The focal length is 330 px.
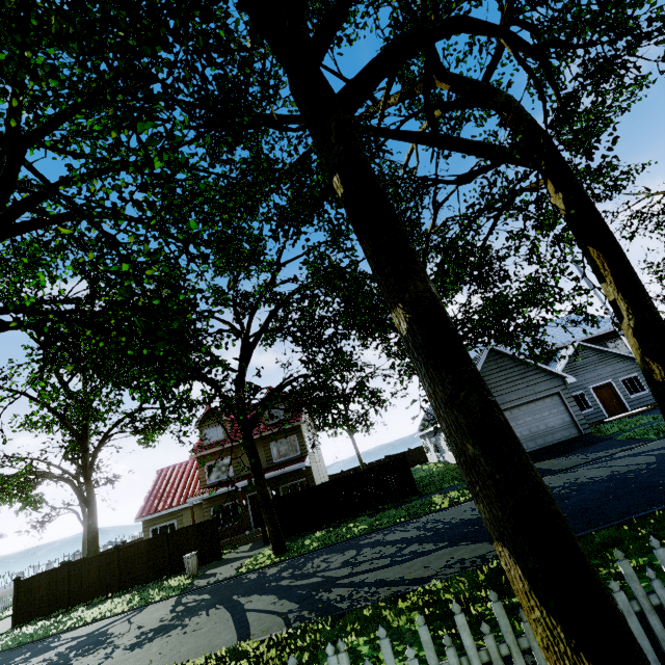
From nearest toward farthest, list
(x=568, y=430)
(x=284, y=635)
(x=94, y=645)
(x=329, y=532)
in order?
1. (x=284, y=635)
2. (x=94, y=645)
3. (x=329, y=532)
4. (x=568, y=430)

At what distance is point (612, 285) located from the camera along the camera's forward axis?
6922 millimetres

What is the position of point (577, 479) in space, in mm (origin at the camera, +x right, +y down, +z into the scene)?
(8435, 5068, 11461)

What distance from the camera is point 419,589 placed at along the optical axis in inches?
265

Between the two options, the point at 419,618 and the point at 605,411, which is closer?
the point at 419,618

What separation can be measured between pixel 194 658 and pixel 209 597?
498cm

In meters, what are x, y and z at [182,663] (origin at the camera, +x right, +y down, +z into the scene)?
(-2.97, 6.54, 6.57)

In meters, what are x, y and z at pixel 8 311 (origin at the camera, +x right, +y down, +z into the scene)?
(-8.33, -0.55, 8.55)

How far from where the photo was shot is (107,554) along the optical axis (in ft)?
60.1

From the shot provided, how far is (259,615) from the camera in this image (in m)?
8.30

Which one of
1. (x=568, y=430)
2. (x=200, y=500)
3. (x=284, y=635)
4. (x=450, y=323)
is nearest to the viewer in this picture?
(x=450, y=323)

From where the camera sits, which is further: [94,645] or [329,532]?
[329,532]

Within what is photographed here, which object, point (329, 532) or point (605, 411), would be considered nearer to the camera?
point (329, 532)

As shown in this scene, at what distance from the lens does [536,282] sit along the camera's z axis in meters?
14.7

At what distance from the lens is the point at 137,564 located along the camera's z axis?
1800 cm

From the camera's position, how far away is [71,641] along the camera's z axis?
1152cm

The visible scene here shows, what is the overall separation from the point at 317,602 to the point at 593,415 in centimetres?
2351

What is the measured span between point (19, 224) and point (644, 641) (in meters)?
17.0

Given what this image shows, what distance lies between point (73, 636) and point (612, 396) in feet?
104

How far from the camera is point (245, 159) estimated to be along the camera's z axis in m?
8.43

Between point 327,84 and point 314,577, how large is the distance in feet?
38.8

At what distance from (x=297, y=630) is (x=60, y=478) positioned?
76.2 feet

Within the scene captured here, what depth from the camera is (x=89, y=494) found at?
73.6 ft
